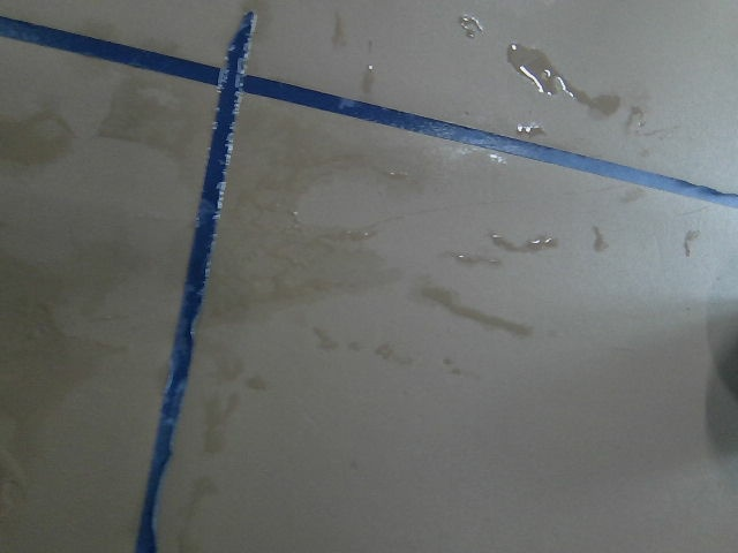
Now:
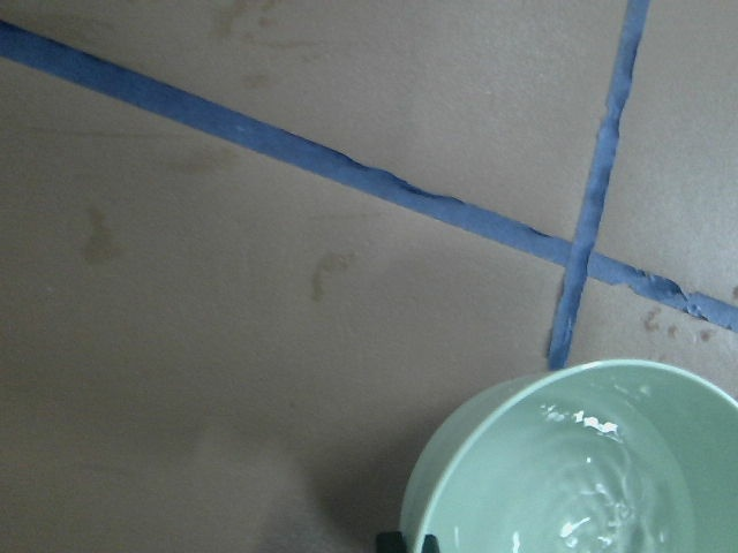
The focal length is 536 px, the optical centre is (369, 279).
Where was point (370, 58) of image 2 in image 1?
[687, 131]
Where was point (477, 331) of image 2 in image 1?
out of view
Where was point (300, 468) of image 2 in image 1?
[700, 340]
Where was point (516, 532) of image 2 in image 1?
out of view
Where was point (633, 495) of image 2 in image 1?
out of view
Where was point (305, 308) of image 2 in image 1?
[686, 260]
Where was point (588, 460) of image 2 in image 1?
out of view
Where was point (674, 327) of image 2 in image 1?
out of view
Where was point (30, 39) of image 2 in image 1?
[558, 152]
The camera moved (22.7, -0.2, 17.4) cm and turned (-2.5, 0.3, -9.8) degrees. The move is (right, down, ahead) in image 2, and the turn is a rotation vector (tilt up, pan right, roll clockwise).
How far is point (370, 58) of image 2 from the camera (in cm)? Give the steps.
In image 1: (687, 131)
Lens distortion: small
Corrected for the turn = (687, 131) rotated by (2.5, -0.3, 9.8) degrees = (709, 163)
Shift in x = 709 − 370 = 339 px
Pixels from centre = 709 − 369 = 340 px
Depth = (focal length × move right − pixels from centre × move ahead) ÷ shift = (536 × 22.7 − 340 × 17.4) ÷ 339 = (12167.2 − 5916) ÷ 339 = 6251.2 ÷ 339 = 18.4 cm
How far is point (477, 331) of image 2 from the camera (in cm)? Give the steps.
In image 1: out of view, so can't triangulate
Depth by eye ≈ 19.4 cm
